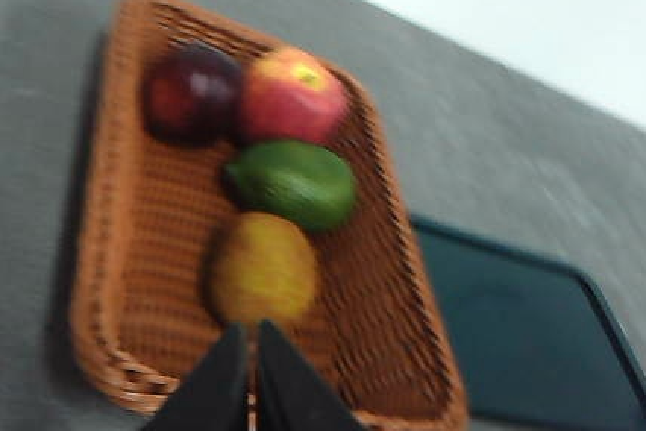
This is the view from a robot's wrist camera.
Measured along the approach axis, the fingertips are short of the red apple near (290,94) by 31 centimeters.
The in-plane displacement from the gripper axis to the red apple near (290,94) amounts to 2 centimeters right and 3 centimeters down.
